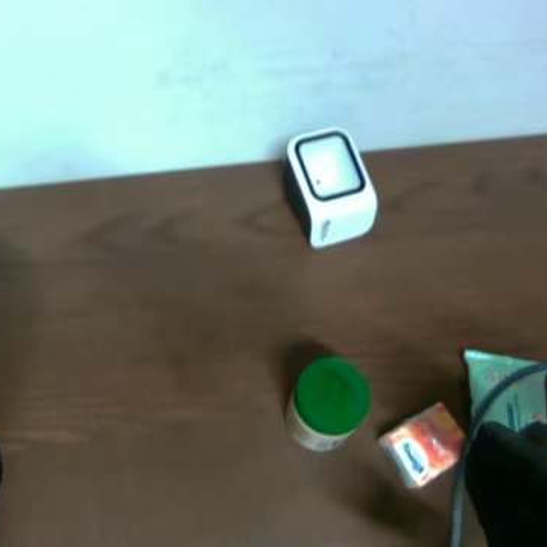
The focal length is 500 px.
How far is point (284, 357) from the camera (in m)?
0.55
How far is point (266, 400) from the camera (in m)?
0.52
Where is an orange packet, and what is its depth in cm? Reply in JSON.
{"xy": [424, 442], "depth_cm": 46.8}
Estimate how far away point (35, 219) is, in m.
0.64
